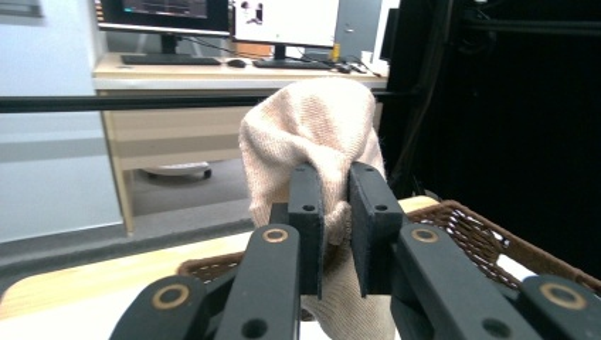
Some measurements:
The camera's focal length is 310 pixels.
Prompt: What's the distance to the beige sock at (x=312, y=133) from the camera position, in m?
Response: 0.12 m

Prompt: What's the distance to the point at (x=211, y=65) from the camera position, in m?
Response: 1.53 m

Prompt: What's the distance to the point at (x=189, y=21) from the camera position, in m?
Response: 1.56 m

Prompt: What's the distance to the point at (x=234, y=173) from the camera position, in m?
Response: 2.09 m

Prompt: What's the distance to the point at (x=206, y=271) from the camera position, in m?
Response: 0.30 m

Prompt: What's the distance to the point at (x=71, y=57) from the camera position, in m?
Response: 1.08 m

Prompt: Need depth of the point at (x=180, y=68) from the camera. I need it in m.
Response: 1.38 m

